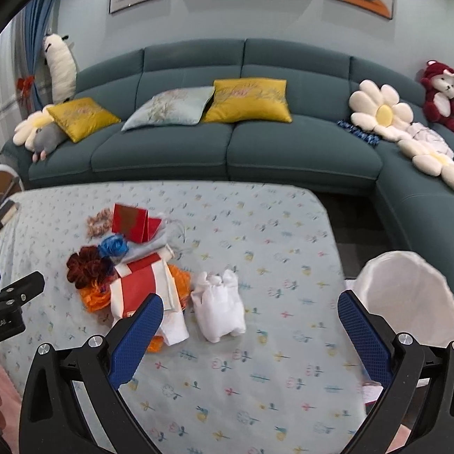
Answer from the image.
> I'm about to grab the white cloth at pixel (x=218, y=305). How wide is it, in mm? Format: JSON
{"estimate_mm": 65}
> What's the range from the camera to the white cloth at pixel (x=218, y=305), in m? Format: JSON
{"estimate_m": 0.267}
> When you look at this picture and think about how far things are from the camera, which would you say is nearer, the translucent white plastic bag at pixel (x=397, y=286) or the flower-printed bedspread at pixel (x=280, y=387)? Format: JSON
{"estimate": "flower-printed bedspread"}
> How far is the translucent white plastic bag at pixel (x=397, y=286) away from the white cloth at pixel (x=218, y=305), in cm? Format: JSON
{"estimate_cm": 37.6}
